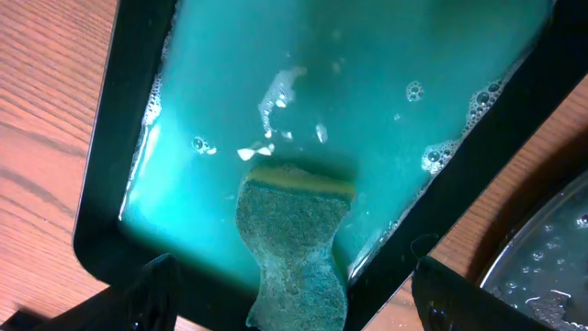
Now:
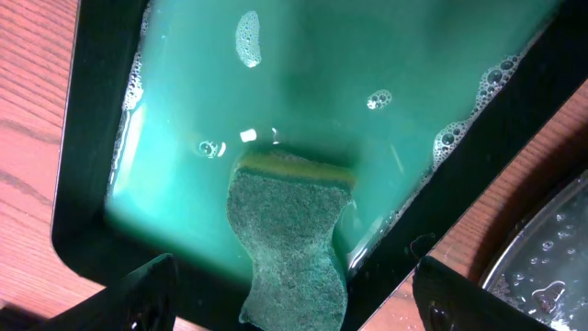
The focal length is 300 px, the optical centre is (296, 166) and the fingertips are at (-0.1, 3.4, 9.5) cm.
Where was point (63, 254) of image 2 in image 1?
[82, 258]
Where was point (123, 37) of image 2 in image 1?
[146, 62]
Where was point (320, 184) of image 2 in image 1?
[321, 196]
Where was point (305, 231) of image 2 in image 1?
[308, 240]
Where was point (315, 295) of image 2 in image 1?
[317, 301]
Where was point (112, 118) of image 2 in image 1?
[133, 132]
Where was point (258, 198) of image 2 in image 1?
[265, 208]
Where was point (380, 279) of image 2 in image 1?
[379, 285]
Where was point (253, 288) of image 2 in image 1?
[260, 293]
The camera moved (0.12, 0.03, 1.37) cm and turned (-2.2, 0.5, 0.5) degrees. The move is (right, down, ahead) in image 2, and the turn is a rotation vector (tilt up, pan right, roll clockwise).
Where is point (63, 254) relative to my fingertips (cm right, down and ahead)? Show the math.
Same point in image 1: (82, 258)
Lens distortion: small
Without the rotation = (82, 258) rotated by (2.2, -0.5, -0.5) degrees = (81, 248)
Parallax in x = 81 − 63 = 18 px
Pixels from centre = 81 − 296 = -215 px
Depth = (focal length × move right − pixels from centre × move ahead) ÷ parallax = (300 × 0.12 − (-215) × 1.37) ÷ 18 = (36 − (-294.55)) ÷ 18 = 330.55 ÷ 18 = 18.4 cm
Right of the camera ≈ -14.5 cm
Down from the camera ≈ 5.5 cm
From the fingertips = (right, down, depth) − fingertips = (-14.5, 5.5, 18.4) − (-0.1, 3.4, 9.5) = (-14.4, 2.1, 8.9) cm
Would closing now pinch that exact spot? no
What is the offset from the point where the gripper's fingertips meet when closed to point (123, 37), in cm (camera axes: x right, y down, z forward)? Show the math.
Same point in image 1: (146, 62)
Lens distortion: small
Without the rotation = (146, 62) rotated by (2.2, -0.5, -0.5) degrees = (140, 50)
Parallax in x = 140 − 123 = 17 px
Pixels from centre = 140 − 296 = -156 px
Depth = (focal length × move right − pixels from centre × move ahead) ÷ parallax = (300 × 0.12 − (-156) × 1.37) ÷ 17 = (36 − (-213.72)) ÷ 17 = 249.72 ÷ 17 = 14.7 cm
Right of the camera = (x − centre x) × depth ÷ focal length = (123 − 296) × 14.7 ÷ 300 = -8.5 cm
Down from the camera = (y − centre y) × depth ÷ focal length = (37 − 166) × 14.7 ÷ 300 = -6.3 cm
From the fingertips = (right, down, depth) − fingertips = (-8.5, -6.3, 14.7) − (-0.1, 3.4, 9.5) = (-8.4, -9.7, 5.2) cm
Would closing now pinch that exact spot? no
